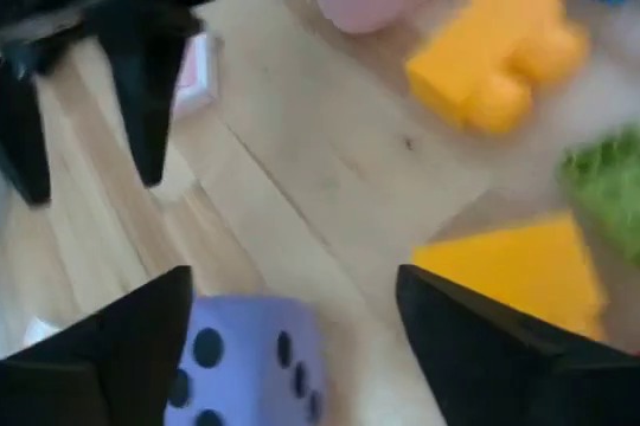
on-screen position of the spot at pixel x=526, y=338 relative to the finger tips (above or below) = below
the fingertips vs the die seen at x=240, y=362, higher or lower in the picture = higher
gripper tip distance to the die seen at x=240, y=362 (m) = 0.06
